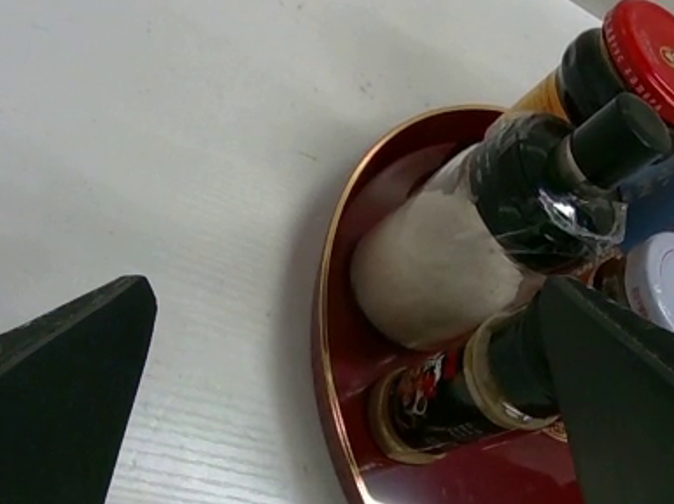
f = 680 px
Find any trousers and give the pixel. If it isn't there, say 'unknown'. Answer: unknown
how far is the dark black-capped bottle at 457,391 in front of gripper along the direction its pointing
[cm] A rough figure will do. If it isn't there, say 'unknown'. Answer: 2 cm
